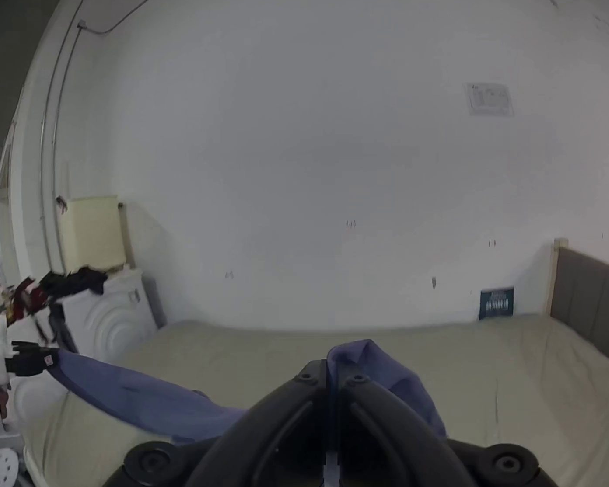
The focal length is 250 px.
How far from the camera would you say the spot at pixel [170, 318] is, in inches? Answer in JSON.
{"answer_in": 57.3}
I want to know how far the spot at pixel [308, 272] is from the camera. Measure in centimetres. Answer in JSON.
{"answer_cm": 110.9}
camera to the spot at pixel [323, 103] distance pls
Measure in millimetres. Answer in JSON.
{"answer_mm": 964}
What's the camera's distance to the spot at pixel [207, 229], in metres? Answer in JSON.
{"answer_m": 1.236}
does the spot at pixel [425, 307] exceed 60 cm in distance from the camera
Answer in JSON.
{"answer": true}
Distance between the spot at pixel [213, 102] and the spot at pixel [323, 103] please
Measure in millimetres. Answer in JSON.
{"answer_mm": 585}
